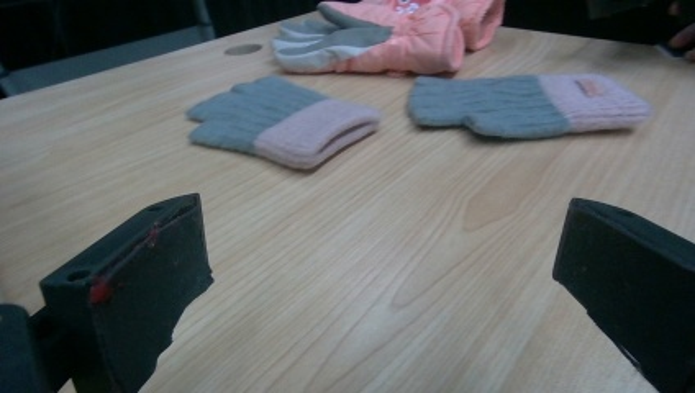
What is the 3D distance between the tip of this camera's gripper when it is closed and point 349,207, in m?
0.09

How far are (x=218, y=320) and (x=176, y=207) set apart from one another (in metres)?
0.09

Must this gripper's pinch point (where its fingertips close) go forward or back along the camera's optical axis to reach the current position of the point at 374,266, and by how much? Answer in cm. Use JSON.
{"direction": "forward", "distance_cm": 5.2}

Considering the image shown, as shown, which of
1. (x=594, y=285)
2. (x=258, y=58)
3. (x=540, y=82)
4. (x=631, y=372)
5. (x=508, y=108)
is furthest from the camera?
(x=258, y=58)

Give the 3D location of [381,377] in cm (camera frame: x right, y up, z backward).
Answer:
(1.2, -6.4, -12.6)

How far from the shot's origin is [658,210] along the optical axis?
18.2 centimetres

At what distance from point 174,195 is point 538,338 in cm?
20.7

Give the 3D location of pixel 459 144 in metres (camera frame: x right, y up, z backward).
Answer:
(0.077, 0.036, -0.244)

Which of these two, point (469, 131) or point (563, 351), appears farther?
point (469, 131)

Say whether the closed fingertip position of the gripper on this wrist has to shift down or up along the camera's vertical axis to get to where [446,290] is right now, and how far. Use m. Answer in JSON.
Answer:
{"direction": "down", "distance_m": 0.033}

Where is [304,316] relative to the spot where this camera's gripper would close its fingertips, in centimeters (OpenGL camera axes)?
(-2.8, -4.2, -3.4)

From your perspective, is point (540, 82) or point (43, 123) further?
point (43, 123)

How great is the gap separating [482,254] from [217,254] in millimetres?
129

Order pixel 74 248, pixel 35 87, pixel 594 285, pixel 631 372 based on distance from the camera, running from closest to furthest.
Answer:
pixel 594 285 → pixel 631 372 → pixel 74 248 → pixel 35 87

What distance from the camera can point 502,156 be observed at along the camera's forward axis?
230 millimetres

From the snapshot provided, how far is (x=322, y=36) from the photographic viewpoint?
1.242 feet

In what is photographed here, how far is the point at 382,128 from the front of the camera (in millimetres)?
269

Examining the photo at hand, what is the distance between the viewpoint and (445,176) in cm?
21.7

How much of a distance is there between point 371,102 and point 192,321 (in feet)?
0.74

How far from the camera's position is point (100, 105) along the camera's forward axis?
1.135 feet

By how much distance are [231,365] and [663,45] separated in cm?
48.4

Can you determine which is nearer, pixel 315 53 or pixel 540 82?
pixel 540 82

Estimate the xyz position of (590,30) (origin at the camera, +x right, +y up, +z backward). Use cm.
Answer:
(31.4, 21.5, -45.5)

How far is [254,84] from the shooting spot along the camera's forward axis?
0.33 m

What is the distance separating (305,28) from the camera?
16.10 inches

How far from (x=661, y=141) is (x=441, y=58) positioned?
172 mm

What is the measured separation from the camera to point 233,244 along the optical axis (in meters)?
0.18
